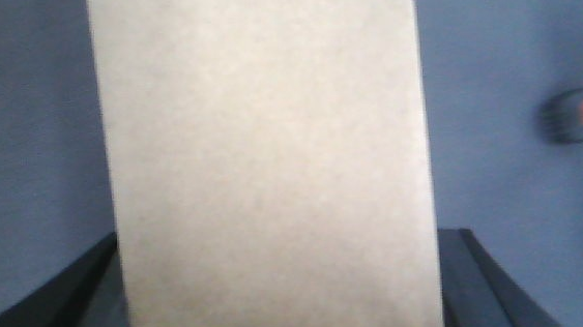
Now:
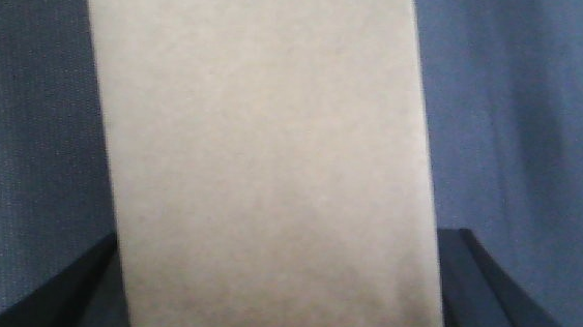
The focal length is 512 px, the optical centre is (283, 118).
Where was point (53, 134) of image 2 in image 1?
hidden
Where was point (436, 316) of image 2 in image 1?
moved
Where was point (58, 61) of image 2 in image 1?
hidden
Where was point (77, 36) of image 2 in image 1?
hidden
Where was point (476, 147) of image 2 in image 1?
[519, 230]
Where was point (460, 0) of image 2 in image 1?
[494, 86]
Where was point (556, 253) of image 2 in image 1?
out of view
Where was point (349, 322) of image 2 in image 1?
moved
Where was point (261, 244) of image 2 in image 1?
moved
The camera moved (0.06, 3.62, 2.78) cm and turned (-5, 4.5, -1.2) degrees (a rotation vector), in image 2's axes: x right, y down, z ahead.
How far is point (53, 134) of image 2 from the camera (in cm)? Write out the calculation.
Match in image 1: hidden, so can't triangulate
Depth ~ 27.5 cm
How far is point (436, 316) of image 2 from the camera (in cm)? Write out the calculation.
Match in image 1: it moved, so can't triangulate
Depth ~ 7.3 cm
